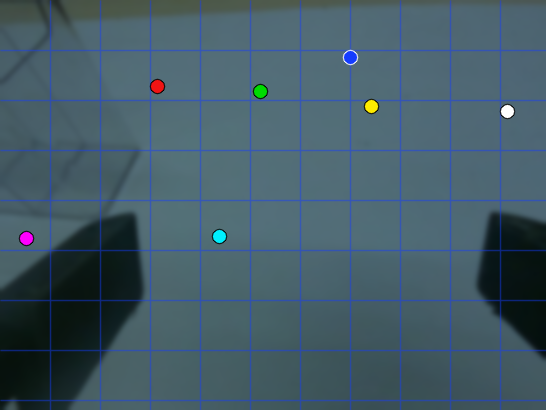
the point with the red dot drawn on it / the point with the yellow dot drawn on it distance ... 0.169 m
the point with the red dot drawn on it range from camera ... 0.299 m
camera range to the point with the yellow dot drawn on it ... 0.251 m
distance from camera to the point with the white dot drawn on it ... 0.232 m
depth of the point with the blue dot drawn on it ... 0.292 m
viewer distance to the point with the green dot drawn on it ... 0.278 m
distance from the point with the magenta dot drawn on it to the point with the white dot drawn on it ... 0.301 m
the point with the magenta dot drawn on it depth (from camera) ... 0.212 m
